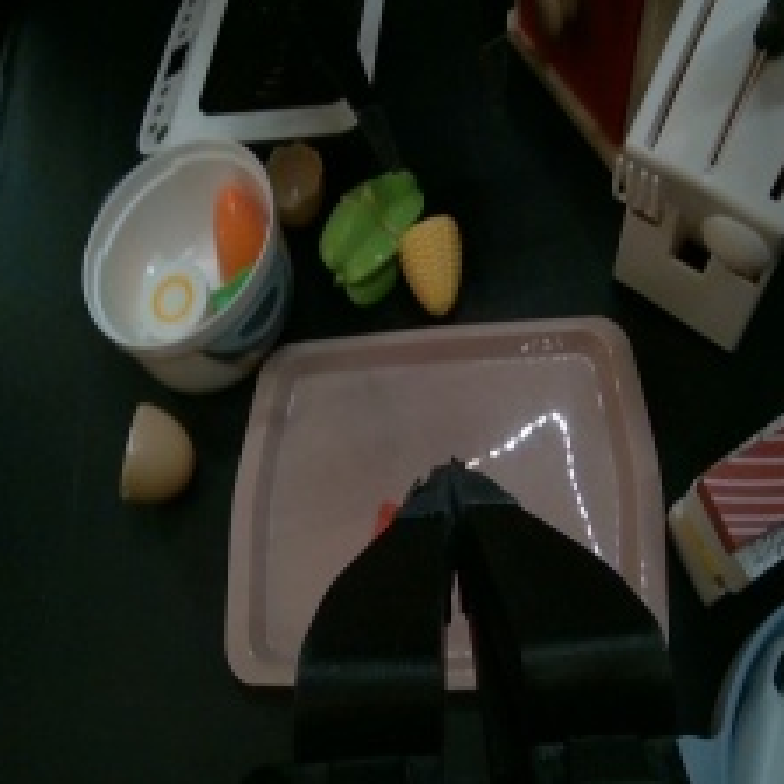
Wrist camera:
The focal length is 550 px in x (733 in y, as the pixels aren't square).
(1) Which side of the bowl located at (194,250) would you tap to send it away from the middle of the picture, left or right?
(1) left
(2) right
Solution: 2
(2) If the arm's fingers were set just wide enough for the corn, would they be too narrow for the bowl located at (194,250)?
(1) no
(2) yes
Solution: 2
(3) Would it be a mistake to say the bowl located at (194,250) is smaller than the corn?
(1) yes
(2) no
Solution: 1
